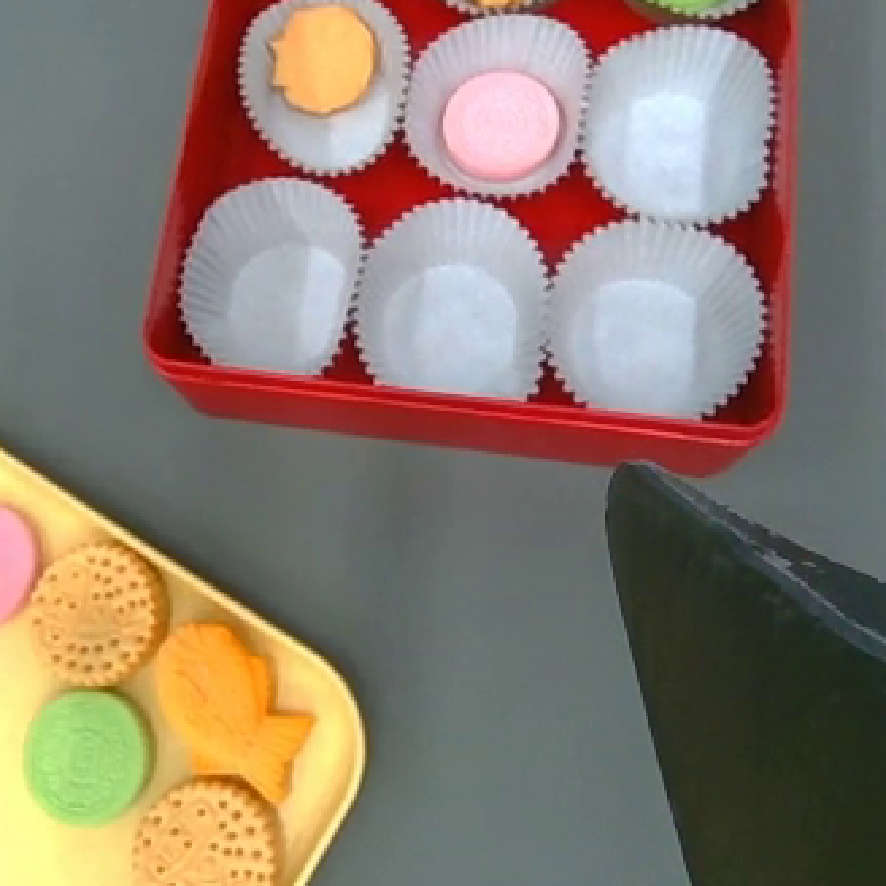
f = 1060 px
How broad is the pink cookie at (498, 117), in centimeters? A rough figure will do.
4 centimeters

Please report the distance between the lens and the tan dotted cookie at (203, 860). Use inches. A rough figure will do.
13 inches

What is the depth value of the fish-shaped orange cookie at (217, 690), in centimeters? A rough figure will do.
35 centimeters

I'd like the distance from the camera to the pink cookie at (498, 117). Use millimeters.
404 millimeters

